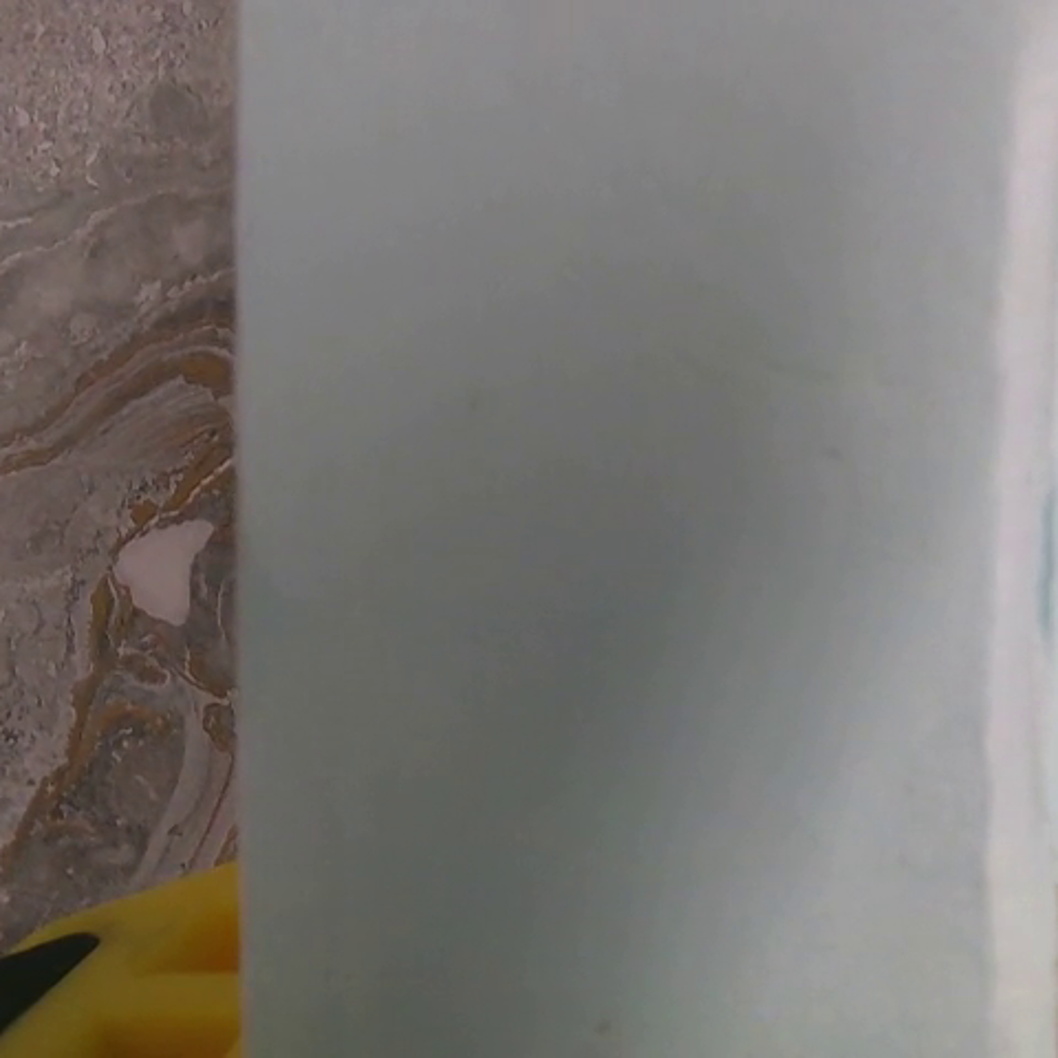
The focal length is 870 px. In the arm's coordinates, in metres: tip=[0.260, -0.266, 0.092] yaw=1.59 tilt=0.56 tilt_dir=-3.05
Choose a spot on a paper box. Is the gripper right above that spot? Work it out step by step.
Paper box: at (635, 530)
Spot straight below the gripper: (632, 754)
Offset right in the image ≈ 0.005 m
Offset up in the image ≈ 0.029 m
Image right, in the arm's axes = (cos(yaw), sin(yaw)) = (cos(1.59), sin(1.59)) = (-0.019, 1.000)
Image up, in the arm's axes = (-sin(yaw), cos(yaw)) = (-1.000, -0.019)
Move = offset right × image right + offset up × image up = 0.005 × (-0.019, 1.000) + 0.029 × (-1.000, -0.019) = (-0.029, 0.004) m
New position = tip + move = (0.260, -0.266) + (-0.029, 0.004) = (0.231, -0.262) m
Length of the move = √((-0.029)² + 0.004²) = 0.029 m
Lined up (within 0.02 m)? 0.029 ≥ 0.02, so no
